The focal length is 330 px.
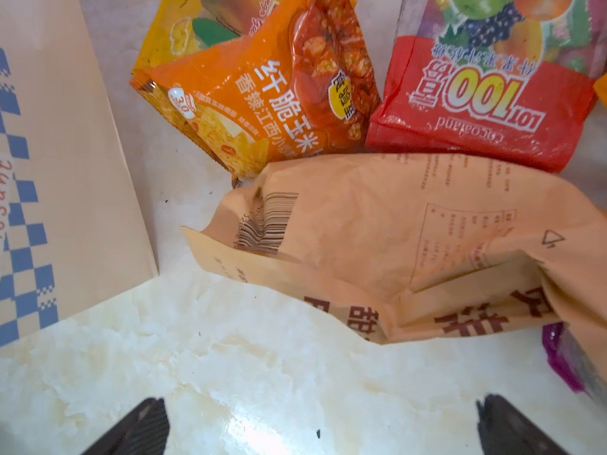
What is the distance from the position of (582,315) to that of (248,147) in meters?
0.190

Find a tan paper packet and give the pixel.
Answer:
(437,250)

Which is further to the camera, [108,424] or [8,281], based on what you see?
[108,424]

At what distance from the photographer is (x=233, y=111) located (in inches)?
7.56

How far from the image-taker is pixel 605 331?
0.373ft

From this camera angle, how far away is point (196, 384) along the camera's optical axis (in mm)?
270

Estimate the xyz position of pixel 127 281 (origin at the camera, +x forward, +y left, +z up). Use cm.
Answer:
(27.4, 14.3, -4.2)

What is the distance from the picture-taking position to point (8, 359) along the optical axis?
0.331 meters

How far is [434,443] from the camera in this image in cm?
21.4

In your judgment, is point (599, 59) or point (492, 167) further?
point (599, 59)

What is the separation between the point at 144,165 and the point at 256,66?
0.679 ft

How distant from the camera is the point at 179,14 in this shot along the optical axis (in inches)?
11.53

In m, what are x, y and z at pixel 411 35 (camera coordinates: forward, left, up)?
(0.222, -0.076, 0.125)

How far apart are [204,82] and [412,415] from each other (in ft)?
0.784

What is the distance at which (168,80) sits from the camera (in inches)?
6.99

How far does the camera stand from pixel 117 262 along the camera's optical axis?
266 mm

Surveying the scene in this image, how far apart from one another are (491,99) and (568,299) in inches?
5.12

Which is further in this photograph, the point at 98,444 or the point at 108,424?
the point at 108,424
